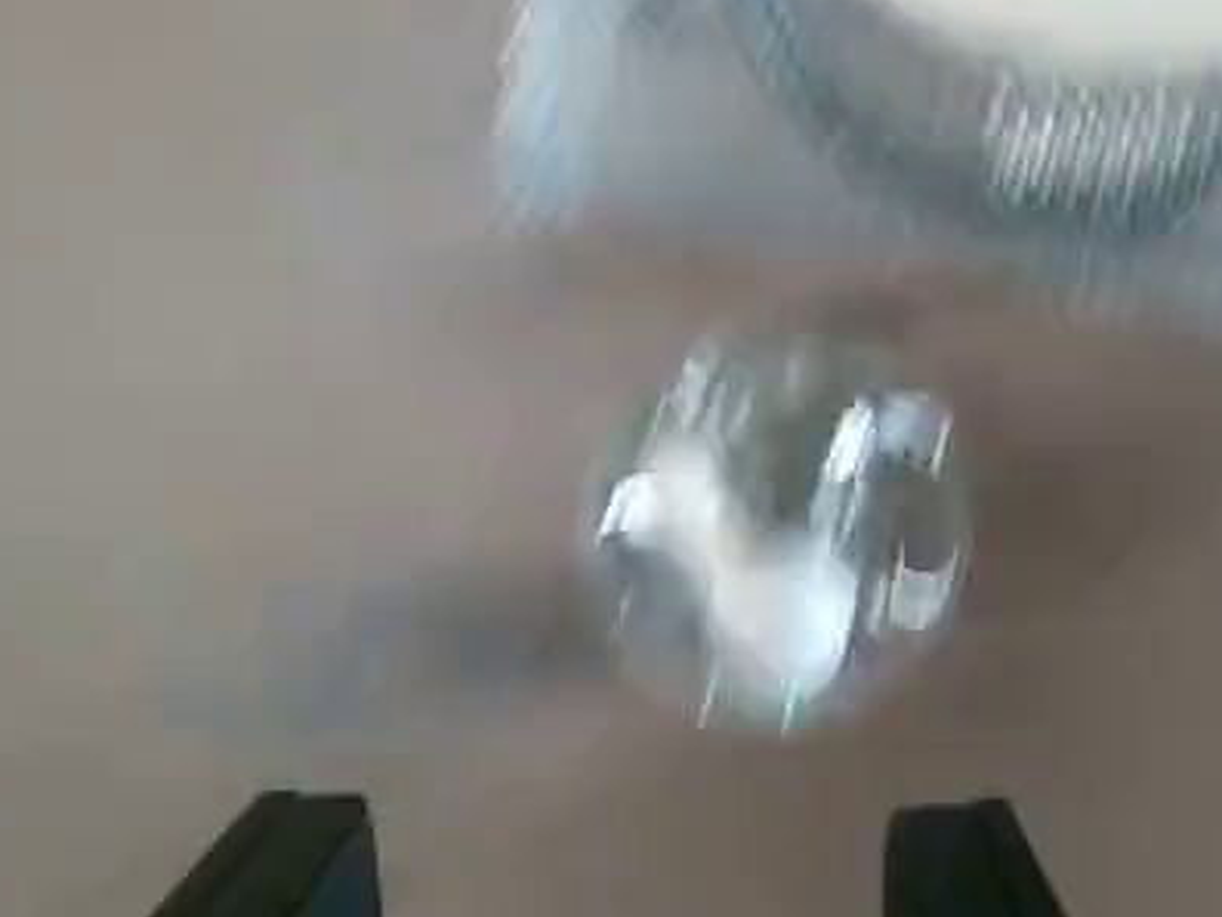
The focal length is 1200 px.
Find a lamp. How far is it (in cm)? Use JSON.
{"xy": [782, 520], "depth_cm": 28.0}
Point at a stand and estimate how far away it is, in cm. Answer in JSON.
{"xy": [1078, 32], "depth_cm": 13.5}
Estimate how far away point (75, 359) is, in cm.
28.2
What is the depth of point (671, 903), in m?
0.30
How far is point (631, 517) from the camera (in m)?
0.28
